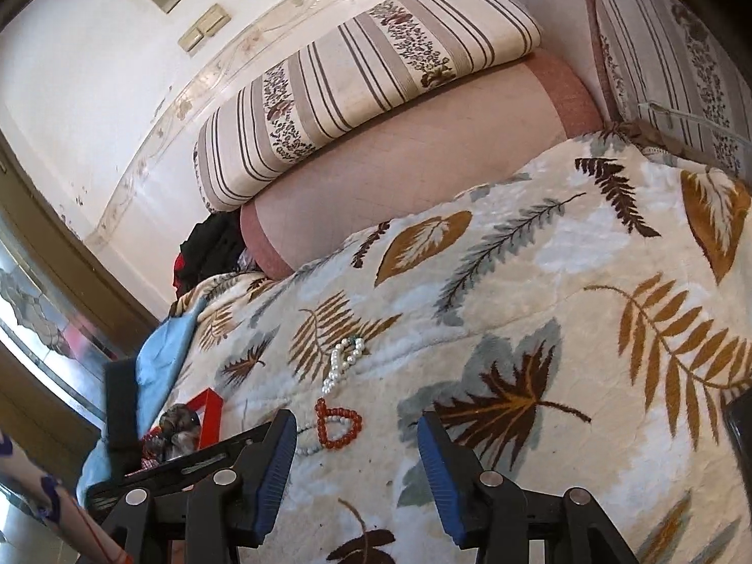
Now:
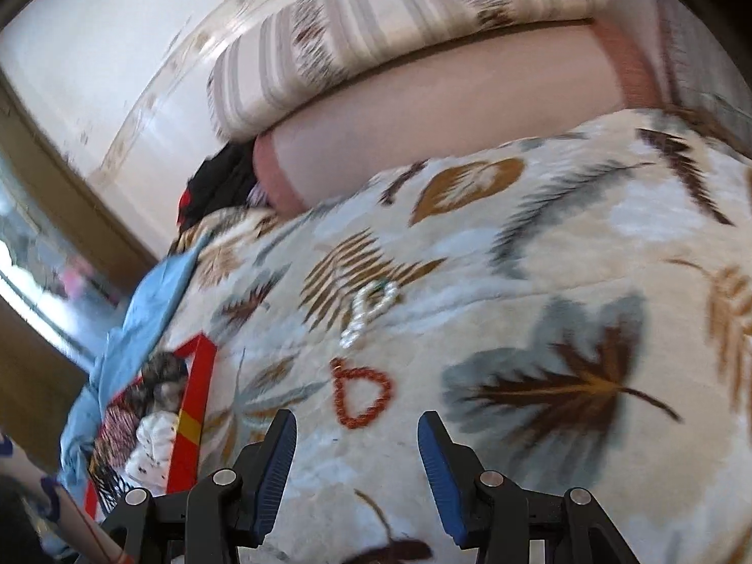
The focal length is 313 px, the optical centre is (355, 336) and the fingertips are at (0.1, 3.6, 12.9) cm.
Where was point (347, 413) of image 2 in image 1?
[329, 444]
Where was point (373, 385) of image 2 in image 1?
[347, 420]
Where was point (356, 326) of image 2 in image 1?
[333, 375]
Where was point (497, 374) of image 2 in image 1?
[437, 402]
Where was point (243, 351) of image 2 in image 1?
[245, 402]
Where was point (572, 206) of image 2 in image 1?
[506, 253]
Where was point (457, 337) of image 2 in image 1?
[409, 377]
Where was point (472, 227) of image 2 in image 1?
[424, 283]
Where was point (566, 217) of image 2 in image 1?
[500, 264]
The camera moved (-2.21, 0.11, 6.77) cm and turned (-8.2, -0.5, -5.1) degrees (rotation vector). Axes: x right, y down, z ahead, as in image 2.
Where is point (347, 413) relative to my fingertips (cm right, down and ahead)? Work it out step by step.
In image 1: (329, 444)
Lens distortion: too large to triangulate
Depth by eye ≈ 21.8 cm
Right of the camera = (x - centre x) * depth / focal length = (347 - 355) * 21.8 / 313 = -0.6 cm
Down from the camera = (y - centre y) * depth / focal length = (413 - 336) * 21.8 / 313 = 5.4 cm
Offset = (right, down, depth) - fingertips = (-0.6, 5.4, 21.8) - (0.1, 3.6, 12.9) = (-0.7, 1.8, 8.9) cm
Between the fingers? no
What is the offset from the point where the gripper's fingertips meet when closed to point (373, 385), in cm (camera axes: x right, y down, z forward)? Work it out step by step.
In image 1: (347, 420)
Lens distortion: small
Without the rotation = (347, 420) rotated by (8.2, 0.5, 5.1) degrees = (345, 373)
Parallax in x = 345 - 373 = -28 px
Pixels from centre = 345 - 355 = -10 px
Depth = (focal length * move right - pixels from centre * move ahead) / parallax = (313 * (-2.21) - (-10) * 6.77) / (-28) = (-691.73 - (-67.7)) / (-28) = -624.03 / (-28) = 22.3 cm
Right of the camera = (x - centre x) * depth / focal length = (373 - 355) * 22.3 / 313 = 1.3 cm
Down from the camera = (y - centre y) * depth / focal length = (385 - 336) * 22.3 / 313 = 3.5 cm
Offset = (right, down, depth) - fingertips = (1.3, 3.5, 22.3) - (0.1, 3.6, 12.9) = (1.2, -0.1, 9.4) cm
Between the fingers? no
